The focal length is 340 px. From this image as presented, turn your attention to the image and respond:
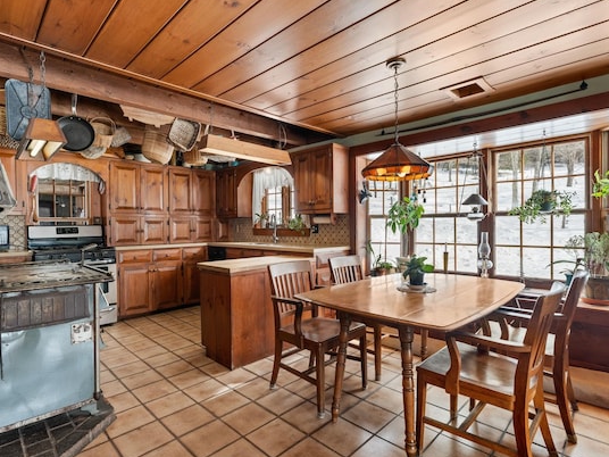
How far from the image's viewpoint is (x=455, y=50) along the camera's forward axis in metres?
2.14

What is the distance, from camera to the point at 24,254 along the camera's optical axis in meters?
3.84

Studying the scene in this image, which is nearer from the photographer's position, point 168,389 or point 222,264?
point 168,389

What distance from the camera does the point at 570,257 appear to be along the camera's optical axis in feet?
9.89

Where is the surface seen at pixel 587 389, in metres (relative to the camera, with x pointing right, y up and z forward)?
(1.98, -1.12, 2.32)

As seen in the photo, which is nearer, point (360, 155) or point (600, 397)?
point (600, 397)

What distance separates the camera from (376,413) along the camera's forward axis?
7.29 ft

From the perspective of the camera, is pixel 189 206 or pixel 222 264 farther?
pixel 189 206

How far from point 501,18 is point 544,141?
188cm

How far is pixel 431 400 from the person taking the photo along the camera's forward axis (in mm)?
2376

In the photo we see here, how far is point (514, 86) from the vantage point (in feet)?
9.01

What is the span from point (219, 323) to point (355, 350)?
4.36 feet

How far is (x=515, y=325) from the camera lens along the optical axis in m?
2.81

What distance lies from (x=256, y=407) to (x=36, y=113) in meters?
2.57

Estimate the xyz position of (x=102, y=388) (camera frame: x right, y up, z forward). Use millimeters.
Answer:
(-1552, -1230, 2614)

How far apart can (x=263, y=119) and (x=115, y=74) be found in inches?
63.8

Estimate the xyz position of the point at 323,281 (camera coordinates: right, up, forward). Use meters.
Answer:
(0.22, -0.62, 3.94)

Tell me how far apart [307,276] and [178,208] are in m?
3.28

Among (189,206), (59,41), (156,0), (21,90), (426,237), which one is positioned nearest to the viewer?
(156,0)

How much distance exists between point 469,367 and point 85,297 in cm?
229

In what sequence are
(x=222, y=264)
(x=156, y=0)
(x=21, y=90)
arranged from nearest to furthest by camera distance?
1. (x=156, y=0)
2. (x=21, y=90)
3. (x=222, y=264)

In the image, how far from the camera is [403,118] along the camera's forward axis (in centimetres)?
360

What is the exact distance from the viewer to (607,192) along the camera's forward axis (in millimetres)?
2470
